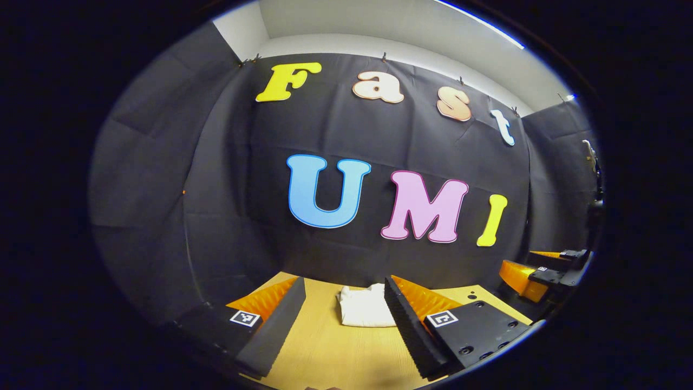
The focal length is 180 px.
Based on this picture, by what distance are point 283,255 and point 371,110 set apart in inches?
34.62

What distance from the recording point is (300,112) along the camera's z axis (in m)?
0.685

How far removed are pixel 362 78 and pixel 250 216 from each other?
3.198 feet

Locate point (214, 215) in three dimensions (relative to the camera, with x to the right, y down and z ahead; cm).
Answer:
(-61.8, 9.1, 63.9)

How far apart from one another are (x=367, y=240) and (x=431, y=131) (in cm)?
61.2

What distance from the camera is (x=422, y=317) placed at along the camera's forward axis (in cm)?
6.9

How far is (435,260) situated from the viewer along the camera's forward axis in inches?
26.39

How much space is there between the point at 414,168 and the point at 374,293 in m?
0.628

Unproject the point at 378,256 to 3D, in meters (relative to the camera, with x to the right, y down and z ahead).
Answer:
(0.141, 0.284, 0.704)

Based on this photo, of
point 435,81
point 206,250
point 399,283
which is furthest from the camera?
point 435,81

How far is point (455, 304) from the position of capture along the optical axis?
7.3 centimetres

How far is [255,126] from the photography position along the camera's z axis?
2.266 feet

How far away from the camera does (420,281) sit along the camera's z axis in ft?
2.287

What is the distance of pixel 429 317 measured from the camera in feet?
0.202

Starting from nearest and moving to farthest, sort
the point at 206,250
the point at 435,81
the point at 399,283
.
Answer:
the point at 399,283 → the point at 206,250 → the point at 435,81

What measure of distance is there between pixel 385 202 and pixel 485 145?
655 mm

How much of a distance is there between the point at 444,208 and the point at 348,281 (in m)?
0.582

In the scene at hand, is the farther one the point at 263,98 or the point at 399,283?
the point at 263,98

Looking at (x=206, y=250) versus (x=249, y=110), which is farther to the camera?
(x=249, y=110)

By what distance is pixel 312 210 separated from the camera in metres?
0.691

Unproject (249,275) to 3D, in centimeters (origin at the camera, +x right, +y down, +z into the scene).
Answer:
(-53.7, 48.6, 76.2)

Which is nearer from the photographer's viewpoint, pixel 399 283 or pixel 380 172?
pixel 399 283

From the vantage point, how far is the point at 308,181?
26.79 inches
